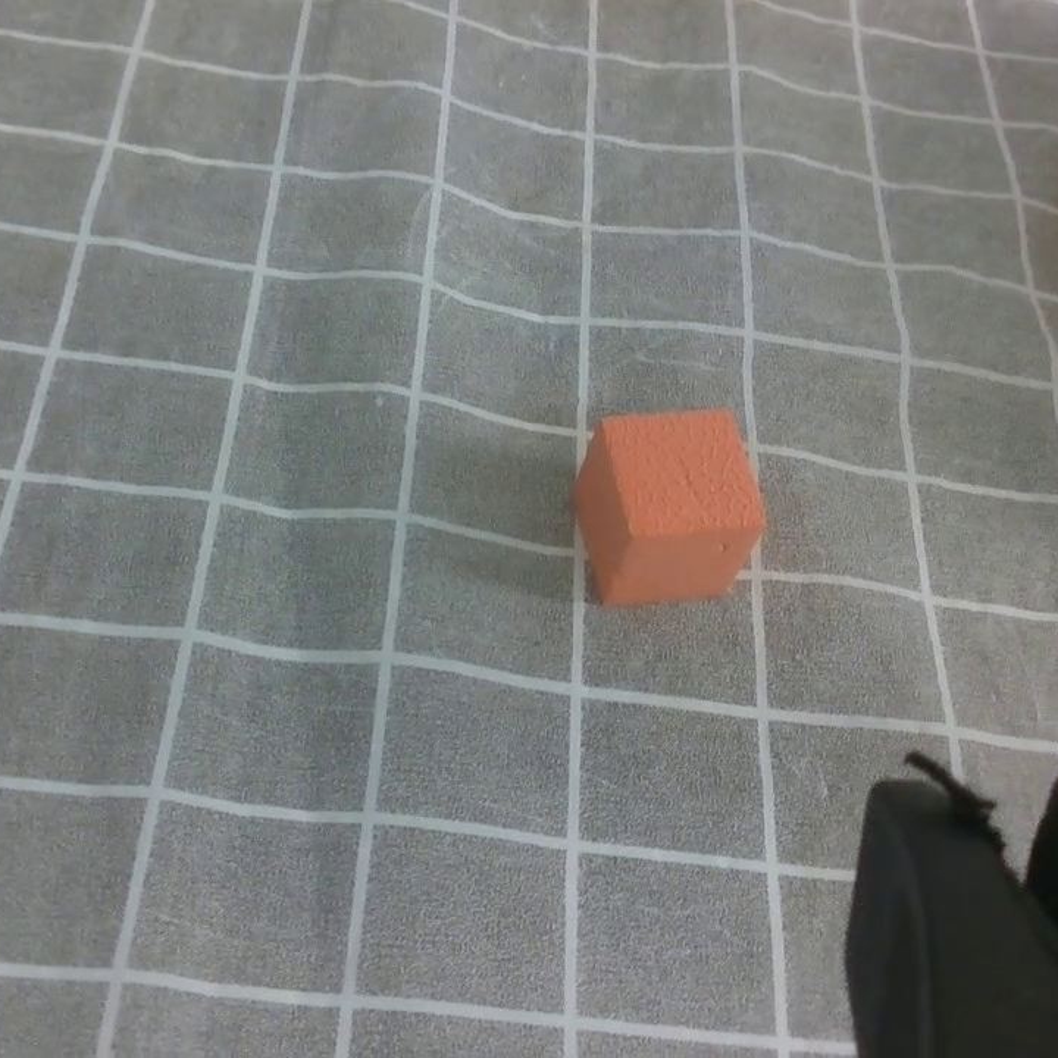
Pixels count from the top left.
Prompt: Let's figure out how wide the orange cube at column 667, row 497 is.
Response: 4.8 cm

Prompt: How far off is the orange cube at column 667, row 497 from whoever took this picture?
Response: 31.9 cm

